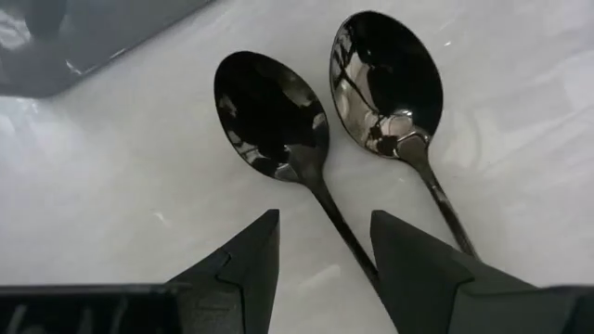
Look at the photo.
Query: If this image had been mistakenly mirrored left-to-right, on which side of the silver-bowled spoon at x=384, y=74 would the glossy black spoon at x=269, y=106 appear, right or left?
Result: right
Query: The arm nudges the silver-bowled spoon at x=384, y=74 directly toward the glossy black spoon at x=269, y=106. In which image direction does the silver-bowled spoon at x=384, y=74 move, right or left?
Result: left
